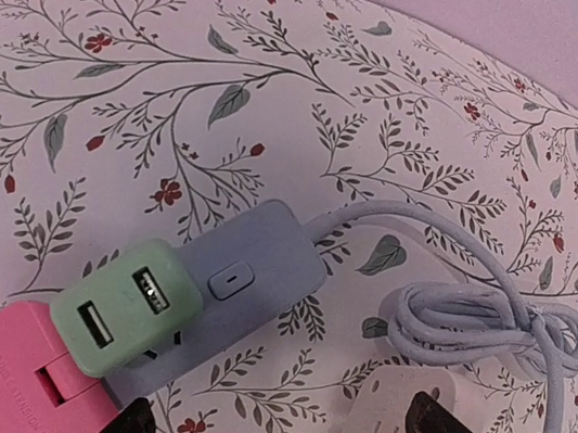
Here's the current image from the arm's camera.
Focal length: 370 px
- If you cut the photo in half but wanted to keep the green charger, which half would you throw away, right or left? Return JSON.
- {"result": "right"}
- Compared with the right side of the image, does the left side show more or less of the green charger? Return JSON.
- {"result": "more"}
